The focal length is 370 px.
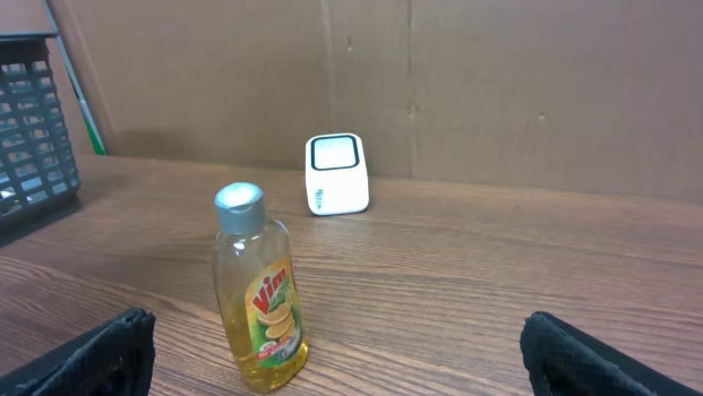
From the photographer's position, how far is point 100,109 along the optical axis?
0.915m

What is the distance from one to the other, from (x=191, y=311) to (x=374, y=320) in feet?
0.619

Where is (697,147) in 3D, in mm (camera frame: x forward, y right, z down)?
(478, 451, -66)

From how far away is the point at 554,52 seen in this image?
1.619ft

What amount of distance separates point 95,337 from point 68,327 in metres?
0.390

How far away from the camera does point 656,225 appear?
459mm

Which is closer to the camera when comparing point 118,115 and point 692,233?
point 692,233

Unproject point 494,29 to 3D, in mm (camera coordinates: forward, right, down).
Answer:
(508, 199, -234)

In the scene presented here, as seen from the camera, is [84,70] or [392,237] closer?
[392,237]

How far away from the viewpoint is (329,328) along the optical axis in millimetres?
344

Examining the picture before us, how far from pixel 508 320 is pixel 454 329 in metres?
0.052

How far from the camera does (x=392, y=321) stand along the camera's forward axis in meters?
0.346

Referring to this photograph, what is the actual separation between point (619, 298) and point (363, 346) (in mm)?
251

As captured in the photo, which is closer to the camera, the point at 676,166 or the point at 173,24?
the point at 676,166

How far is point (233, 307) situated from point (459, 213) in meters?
0.361

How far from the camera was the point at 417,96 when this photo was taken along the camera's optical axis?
1.923 feet

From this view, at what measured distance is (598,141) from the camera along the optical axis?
0.518 m

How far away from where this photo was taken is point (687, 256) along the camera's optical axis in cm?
40.2

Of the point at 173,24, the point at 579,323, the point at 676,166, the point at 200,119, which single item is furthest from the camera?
the point at 200,119

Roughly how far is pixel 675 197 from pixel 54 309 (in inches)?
31.24

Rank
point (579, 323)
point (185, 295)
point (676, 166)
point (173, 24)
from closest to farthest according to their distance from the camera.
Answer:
point (579, 323) < point (185, 295) < point (676, 166) < point (173, 24)

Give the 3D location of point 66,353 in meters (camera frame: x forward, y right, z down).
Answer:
(0.068, -0.054, 0.029)

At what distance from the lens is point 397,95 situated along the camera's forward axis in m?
0.596
